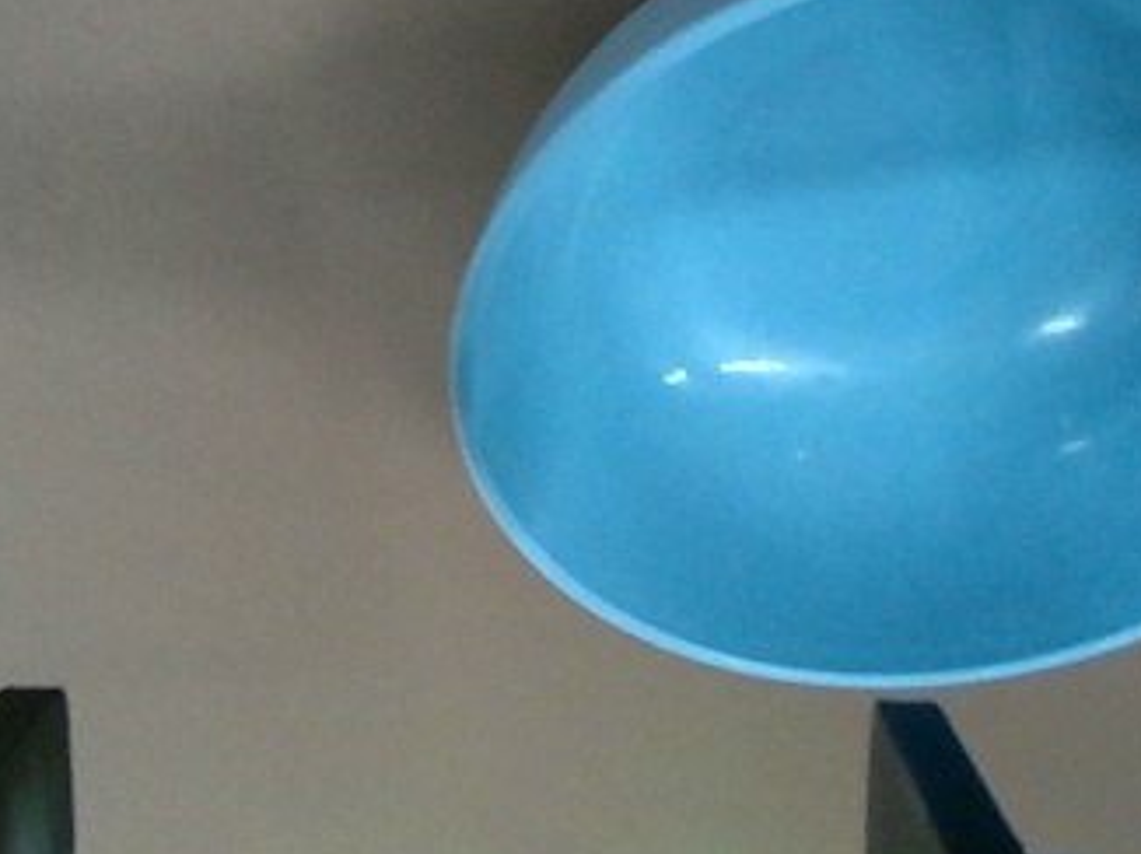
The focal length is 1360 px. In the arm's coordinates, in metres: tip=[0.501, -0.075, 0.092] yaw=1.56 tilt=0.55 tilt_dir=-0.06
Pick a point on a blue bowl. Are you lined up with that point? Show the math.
Blue bowl: pixel (978, 271)
Where the gripper would land: (492, 509)
Error right in the image ≈ 0.080 m
Error up in the image ≈ 0.010 m
Image right, in the arm's axes = (cos(yaw), sin(yaw)) = (cos(1.56), sin(1.56)) = (0.011, 1.000)
Image up, in the arm's axes = (-sin(yaw), cos(yaw)) = (-1.000, 0.011)
Move = error right × image right + error up × image up = 0.080 × (0.011, 1.000) + 0.010 × (-1.000, 0.011) = (-0.009, 0.080) m
Target = tip + move = (0.501, -0.075) + (-0.009, 0.080) = (0.492, 0.005) m
Distance to move = √((-0.009)² + 0.080²) = 0.081 m
Lined up (within 0.02 m)? 0.081 ≥ 0.02, so no
